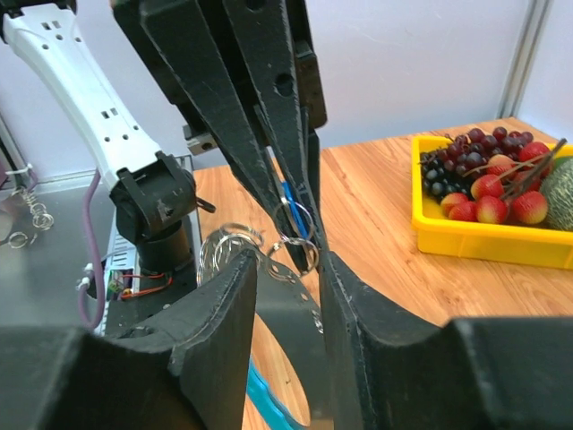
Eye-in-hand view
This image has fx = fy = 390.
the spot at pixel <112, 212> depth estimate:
62 centimeters
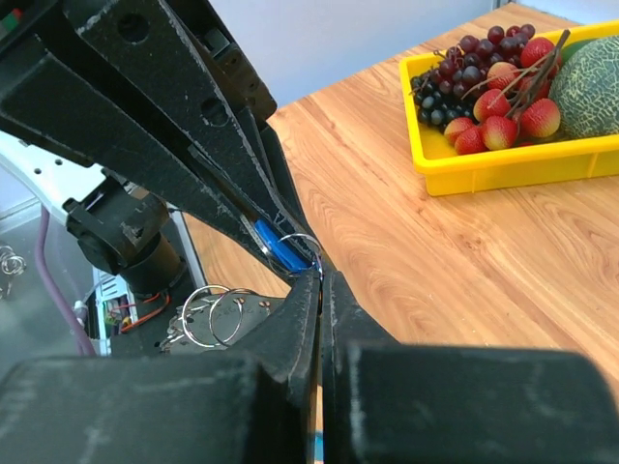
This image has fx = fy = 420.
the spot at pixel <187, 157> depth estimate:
14 centimeters
